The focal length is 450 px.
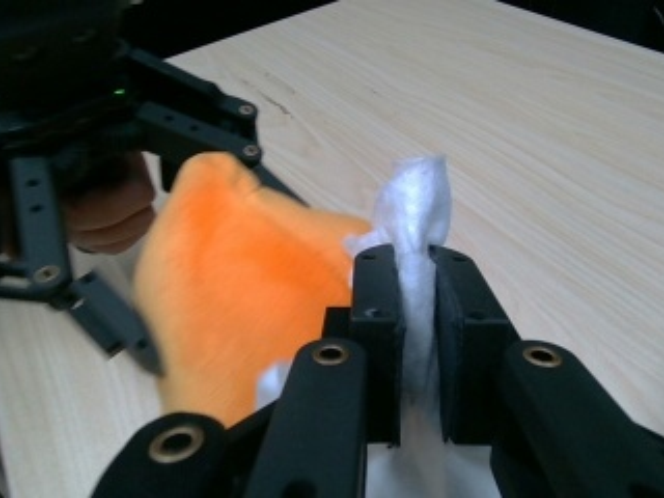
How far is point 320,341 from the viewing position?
0.071 metres

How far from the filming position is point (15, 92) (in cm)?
15.1

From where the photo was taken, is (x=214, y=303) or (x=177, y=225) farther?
(x=177, y=225)

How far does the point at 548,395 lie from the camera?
0.056 metres

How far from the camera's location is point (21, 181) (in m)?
0.153

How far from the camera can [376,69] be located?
45.2 cm

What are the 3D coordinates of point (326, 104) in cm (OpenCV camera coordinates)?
(-0.4, -13.2, 41.5)

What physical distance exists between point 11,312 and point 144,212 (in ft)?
0.452

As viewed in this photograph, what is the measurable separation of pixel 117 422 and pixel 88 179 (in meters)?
0.119

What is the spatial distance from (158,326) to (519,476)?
109 mm

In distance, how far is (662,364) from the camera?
0.693ft

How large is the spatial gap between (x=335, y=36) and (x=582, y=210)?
1.166ft

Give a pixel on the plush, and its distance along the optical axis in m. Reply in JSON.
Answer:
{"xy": [237, 281], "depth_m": 0.119}

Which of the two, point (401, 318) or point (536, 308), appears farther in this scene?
point (536, 308)

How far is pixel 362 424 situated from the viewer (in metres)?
0.054

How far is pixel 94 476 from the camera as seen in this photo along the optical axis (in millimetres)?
212

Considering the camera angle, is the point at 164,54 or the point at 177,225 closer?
the point at 177,225

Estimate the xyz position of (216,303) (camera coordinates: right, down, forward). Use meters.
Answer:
(-0.030, 0.014, 0.121)

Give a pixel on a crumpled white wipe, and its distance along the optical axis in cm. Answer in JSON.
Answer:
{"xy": [418, 208], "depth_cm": 10.6}
